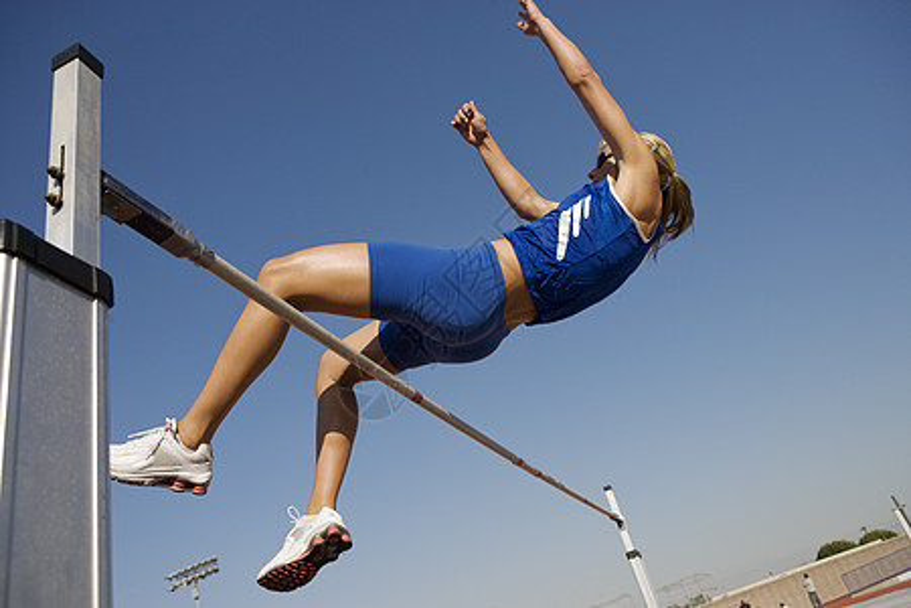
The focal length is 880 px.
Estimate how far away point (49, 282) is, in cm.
130.8
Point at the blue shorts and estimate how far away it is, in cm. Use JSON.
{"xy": [436, 302], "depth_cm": 217.8}
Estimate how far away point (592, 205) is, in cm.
239.2
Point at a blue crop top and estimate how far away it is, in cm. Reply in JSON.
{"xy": [580, 252], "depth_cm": 234.5}
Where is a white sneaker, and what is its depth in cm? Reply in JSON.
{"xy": [162, 461], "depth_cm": 199.3}
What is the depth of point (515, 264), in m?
2.315
